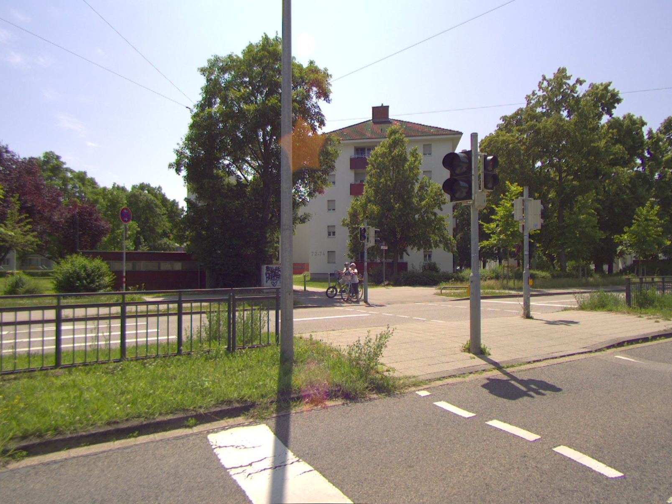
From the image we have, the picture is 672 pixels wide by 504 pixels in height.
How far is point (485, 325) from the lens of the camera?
867 centimetres

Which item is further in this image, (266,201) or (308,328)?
(266,201)

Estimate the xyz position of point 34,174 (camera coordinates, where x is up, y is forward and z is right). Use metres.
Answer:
(5.44, 29.70, -22.06)

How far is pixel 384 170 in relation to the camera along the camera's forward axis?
32.2m

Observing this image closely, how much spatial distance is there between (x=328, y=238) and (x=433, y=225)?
50.3 ft

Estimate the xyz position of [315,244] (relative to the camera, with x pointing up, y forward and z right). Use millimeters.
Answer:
(745, 44506, -2215)

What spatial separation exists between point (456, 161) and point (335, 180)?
38348mm

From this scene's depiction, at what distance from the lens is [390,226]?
3272 centimetres

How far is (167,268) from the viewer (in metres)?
23.7

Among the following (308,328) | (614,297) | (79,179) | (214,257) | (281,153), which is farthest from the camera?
(79,179)

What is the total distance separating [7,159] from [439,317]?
104 feet

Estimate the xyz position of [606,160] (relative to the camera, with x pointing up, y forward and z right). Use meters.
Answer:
(8.83, 42.52, 27.18)

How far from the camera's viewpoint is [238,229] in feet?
70.6

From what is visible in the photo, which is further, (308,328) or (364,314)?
(364,314)

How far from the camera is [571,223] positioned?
3024 cm

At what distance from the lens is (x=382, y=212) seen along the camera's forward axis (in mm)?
30935

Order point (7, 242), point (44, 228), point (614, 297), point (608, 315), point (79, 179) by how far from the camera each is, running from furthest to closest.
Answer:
point (79, 179), point (44, 228), point (7, 242), point (614, 297), point (608, 315)

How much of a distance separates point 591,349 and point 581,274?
2790 cm

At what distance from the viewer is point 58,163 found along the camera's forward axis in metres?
58.9

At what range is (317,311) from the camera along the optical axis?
12.4 metres

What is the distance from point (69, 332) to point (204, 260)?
13.4m

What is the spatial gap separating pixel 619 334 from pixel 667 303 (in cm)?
503
